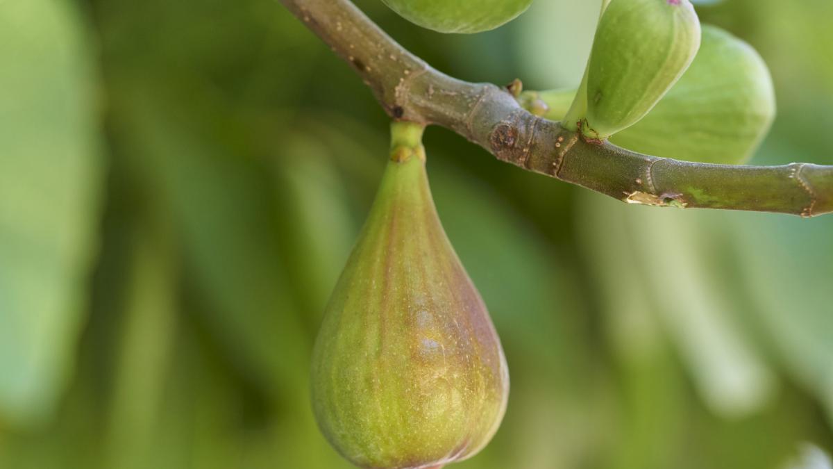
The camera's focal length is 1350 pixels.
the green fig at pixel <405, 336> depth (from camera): 0.286 meters.
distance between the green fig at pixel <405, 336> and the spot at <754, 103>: 0.105 meters.
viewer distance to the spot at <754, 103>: 0.323 meters.
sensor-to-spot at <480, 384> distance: 0.289 meters.
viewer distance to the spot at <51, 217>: 0.403 meters.
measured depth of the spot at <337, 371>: 0.289 meters.
